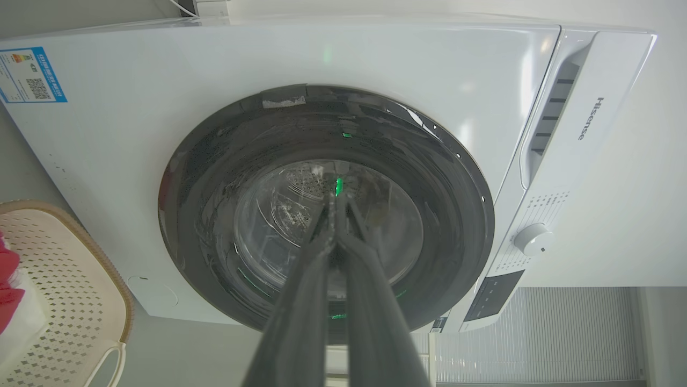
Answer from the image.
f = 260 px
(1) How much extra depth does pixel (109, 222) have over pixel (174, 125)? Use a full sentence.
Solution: Seen from the camera, pixel (109, 222) lies further off than pixel (174, 125) by about 105 millimeters.
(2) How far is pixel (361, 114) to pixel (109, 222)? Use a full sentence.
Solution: A string stretched from pixel (361, 114) to pixel (109, 222) would measure 480 millimeters.
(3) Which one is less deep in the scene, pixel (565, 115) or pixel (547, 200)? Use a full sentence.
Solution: Looking at pixel (565, 115) and pixel (547, 200), the camera sits closer to pixel (565, 115).
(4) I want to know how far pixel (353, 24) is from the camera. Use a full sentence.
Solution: In camera coordinates, pixel (353, 24) has a depth of 269 millimeters.
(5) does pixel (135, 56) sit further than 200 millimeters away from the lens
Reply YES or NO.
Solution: YES
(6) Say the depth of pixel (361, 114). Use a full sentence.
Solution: Measured from the camera, pixel (361, 114) is 285 millimeters away.
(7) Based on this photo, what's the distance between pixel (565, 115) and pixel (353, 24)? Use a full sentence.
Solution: The 3D distance between pixel (565, 115) and pixel (353, 24) comes to 289 millimeters.
